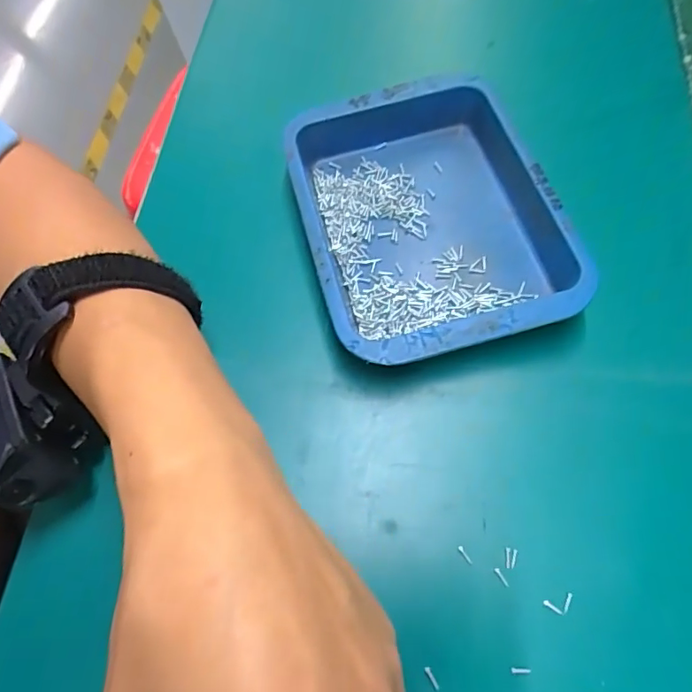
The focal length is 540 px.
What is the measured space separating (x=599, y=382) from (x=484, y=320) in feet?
0.206

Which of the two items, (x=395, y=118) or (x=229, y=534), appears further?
(x=395, y=118)

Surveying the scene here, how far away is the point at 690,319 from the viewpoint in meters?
0.252

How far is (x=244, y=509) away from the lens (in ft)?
0.495

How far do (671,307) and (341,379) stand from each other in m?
0.160

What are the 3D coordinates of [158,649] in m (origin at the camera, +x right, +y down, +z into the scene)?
(-0.046, 0.074, 0.131)

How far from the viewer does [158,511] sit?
146 millimetres

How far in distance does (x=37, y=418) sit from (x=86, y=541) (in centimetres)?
6.2

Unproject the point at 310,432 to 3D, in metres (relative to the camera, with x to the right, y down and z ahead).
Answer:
(-0.016, 0.039, 0.244)

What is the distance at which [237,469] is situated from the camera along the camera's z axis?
16.0cm

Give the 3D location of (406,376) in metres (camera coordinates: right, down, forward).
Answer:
(0.029, 0.015, 0.259)

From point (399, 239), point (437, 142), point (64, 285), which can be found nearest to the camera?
point (64, 285)

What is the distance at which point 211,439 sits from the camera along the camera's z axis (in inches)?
6.40

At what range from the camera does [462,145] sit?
0.997 ft

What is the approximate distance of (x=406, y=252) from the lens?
0.901ft

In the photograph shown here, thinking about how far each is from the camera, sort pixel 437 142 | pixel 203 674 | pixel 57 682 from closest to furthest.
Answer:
pixel 203 674 → pixel 57 682 → pixel 437 142

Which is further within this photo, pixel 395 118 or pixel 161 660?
pixel 395 118

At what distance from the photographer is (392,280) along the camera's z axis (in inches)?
10.48

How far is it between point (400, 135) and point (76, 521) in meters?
0.256

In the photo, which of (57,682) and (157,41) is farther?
(157,41)

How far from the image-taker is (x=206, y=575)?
135 millimetres

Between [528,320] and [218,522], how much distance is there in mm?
153

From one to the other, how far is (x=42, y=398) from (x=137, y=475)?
8.5cm
